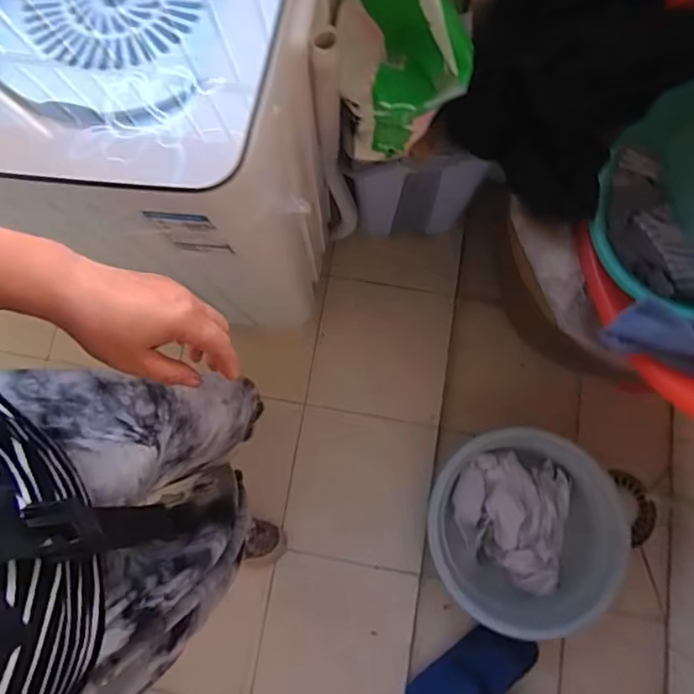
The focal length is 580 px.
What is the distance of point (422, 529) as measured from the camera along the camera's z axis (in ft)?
4.261

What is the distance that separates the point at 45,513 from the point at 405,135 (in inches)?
26.31

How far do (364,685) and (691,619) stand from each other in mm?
670

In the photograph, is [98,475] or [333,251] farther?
[333,251]

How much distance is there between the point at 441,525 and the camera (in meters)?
1.289

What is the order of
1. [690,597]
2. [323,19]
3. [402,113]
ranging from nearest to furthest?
[323,19] < [402,113] < [690,597]

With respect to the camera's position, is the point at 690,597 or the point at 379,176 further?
the point at 690,597

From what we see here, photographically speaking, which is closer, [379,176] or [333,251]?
[379,176]

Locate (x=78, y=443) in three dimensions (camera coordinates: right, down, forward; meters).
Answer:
(-0.237, 0.083, 0.520)

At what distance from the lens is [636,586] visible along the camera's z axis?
51.08 inches

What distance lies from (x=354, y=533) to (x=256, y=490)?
23.7cm

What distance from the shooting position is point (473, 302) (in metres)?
1.354

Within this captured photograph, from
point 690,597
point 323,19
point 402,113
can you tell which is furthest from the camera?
point 690,597

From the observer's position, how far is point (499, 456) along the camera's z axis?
50.26 inches

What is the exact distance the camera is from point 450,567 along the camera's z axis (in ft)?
4.163

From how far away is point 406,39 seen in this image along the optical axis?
737 mm

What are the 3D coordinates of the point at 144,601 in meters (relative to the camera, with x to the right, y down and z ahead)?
(-0.191, 0.238, 0.573)

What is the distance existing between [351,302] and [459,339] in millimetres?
270

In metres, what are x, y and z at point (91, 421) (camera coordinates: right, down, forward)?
(-0.251, 0.071, 0.576)

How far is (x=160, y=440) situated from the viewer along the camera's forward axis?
0.626m

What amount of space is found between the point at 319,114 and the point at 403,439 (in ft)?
2.571

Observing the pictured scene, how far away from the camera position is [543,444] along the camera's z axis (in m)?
1.239

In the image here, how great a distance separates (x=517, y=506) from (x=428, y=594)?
26.4cm
